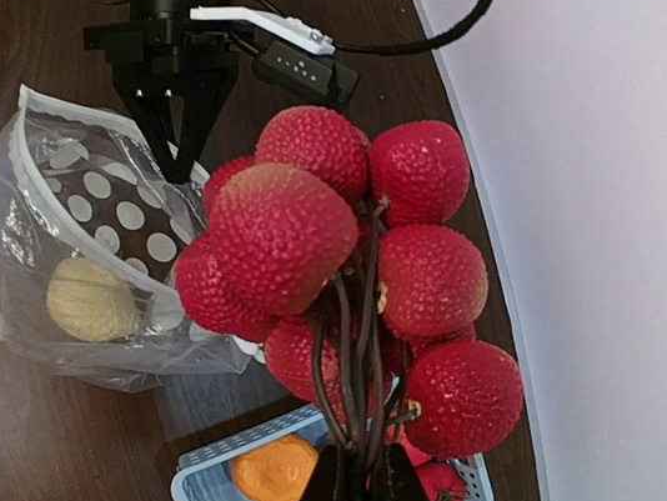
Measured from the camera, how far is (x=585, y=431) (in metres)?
0.505

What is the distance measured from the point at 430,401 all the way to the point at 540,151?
53.0 centimetres

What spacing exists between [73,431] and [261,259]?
0.367 meters

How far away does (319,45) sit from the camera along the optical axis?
0.197 m

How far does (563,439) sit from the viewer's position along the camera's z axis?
0.537 metres

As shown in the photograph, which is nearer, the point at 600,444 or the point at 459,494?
the point at 459,494

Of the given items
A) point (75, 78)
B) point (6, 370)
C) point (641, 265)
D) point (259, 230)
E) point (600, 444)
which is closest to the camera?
point (259, 230)

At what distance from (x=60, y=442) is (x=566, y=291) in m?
0.624

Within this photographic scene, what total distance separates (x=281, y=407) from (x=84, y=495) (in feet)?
0.738

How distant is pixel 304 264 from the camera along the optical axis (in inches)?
3.65

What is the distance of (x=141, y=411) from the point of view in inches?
14.04

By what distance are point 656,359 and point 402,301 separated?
505 mm

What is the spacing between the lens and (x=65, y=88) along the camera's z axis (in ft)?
1.243

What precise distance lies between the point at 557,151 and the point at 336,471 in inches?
21.62

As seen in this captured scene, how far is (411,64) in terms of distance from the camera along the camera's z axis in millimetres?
605

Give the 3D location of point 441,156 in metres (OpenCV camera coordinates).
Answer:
(0.029, -0.025, 0.109)

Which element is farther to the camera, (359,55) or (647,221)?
(359,55)

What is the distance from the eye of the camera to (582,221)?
1.595 ft

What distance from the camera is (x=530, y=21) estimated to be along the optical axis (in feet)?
1.620

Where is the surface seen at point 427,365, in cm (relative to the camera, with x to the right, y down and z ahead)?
(2.4, 3.0, 10.4)

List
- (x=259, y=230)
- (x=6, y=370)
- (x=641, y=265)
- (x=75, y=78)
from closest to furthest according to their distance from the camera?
(x=259, y=230) → (x=6, y=370) → (x=75, y=78) → (x=641, y=265)

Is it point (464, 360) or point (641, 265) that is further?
point (641, 265)

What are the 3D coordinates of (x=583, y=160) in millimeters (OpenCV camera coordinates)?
(322, -115, 472)
